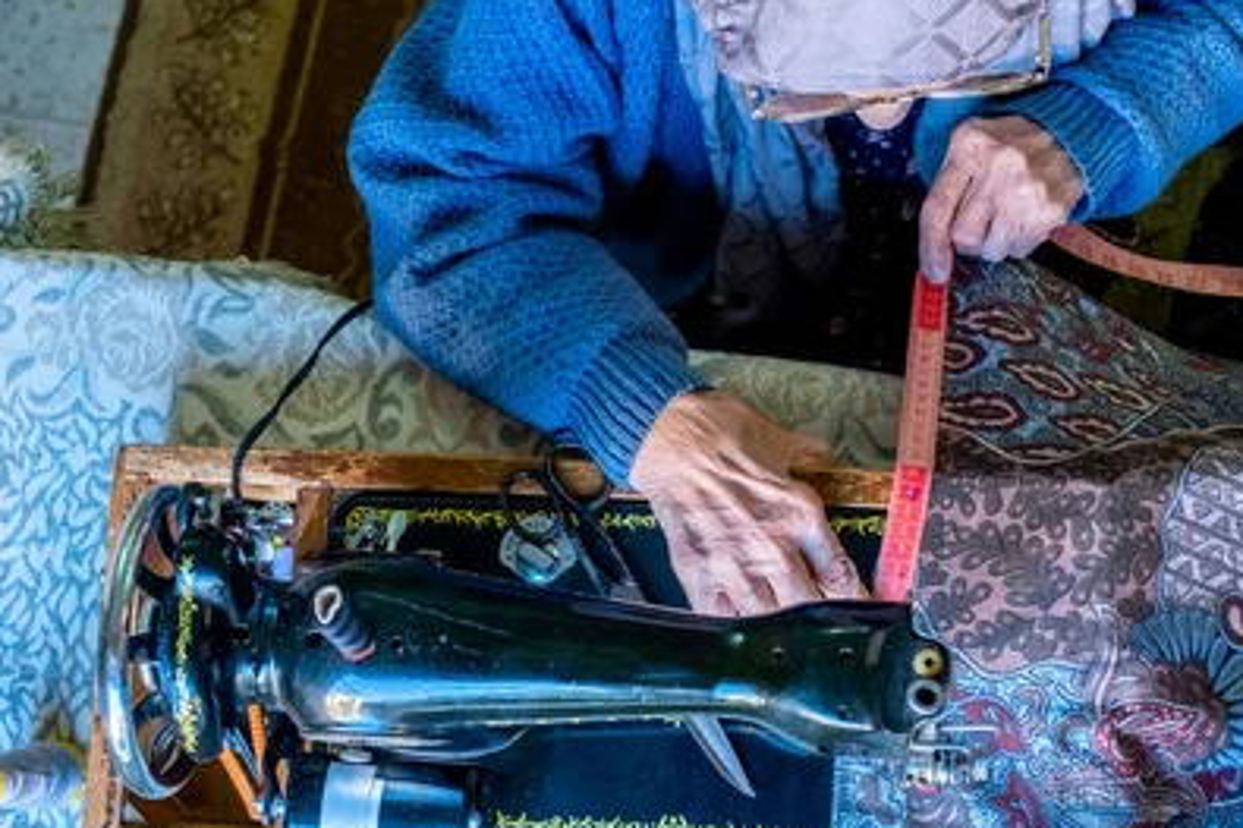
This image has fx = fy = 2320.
range to the batik patterned fabric at pixel column 1131, row 612 (centimetres) = 115.5
depth of the vintage sewing machine (centimetres) = 100.6
